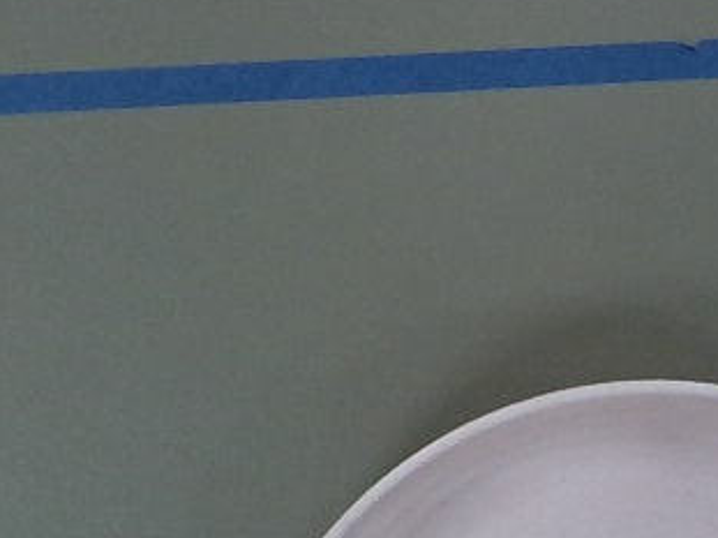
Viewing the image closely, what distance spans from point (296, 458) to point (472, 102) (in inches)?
4.14

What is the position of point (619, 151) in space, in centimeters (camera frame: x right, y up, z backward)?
(6.8, 3.0, -27.2)

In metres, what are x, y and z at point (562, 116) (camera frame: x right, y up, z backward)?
(0.052, 0.039, -0.272)

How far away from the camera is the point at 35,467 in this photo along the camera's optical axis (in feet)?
0.981

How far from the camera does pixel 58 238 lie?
0.288m

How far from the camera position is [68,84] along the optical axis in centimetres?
28.2

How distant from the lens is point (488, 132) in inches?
10.80

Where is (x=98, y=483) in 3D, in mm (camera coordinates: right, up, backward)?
(-68, -57, -298)

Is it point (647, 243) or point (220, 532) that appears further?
point (220, 532)

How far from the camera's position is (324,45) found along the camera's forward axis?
10.81 inches

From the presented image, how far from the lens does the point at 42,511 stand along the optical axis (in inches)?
11.84

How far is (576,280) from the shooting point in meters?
0.278

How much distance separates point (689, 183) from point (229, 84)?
122 mm

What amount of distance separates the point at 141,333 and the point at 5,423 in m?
0.044

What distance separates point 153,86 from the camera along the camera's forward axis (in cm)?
28.0

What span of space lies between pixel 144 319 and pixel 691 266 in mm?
144

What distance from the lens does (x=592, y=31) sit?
26.8 centimetres

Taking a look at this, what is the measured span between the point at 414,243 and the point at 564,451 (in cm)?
6.7

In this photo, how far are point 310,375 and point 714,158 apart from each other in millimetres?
120
